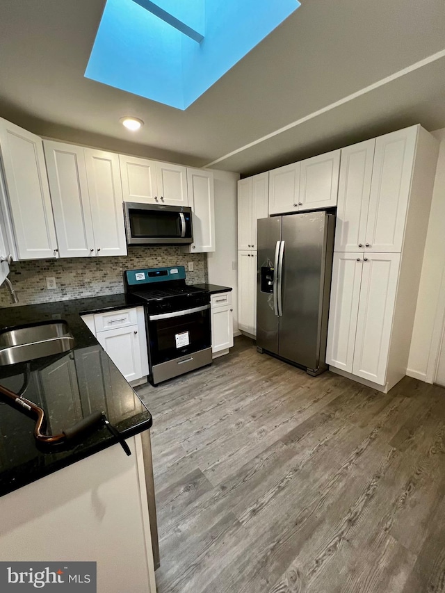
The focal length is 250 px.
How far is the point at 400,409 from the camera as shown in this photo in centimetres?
211

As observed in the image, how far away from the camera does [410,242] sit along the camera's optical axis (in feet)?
6.86

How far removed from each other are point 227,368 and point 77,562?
2.18m

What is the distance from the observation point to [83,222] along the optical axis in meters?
2.16

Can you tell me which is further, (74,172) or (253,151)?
(253,151)

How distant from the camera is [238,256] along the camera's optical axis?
3.49 metres

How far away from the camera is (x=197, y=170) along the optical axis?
2779 millimetres

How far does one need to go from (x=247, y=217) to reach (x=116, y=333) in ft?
7.05

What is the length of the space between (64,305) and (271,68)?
7.66 feet

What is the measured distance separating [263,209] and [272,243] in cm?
54

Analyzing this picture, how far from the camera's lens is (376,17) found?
1.10 metres

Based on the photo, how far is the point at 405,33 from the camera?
117 centimetres

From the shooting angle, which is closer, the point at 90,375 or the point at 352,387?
the point at 90,375

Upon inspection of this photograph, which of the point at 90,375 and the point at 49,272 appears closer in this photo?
the point at 90,375

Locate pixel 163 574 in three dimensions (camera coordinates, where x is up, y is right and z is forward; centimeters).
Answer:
(-123, -26, 109)

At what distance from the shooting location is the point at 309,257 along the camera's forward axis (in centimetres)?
243

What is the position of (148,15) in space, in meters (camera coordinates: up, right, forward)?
(1.58, -0.42, 1.38)

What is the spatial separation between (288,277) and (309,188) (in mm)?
922

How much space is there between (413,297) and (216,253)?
7.38ft

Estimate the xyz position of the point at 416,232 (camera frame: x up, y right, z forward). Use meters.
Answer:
(0.56, 1.68, 2.13)

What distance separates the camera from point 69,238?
6.93ft

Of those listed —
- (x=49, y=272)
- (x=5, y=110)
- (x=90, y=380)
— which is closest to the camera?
(x=90, y=380)

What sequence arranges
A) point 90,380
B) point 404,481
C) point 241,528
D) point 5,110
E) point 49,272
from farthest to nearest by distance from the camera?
point 49,272
point 5,110
point 404,481
point 241,528
point 90,380
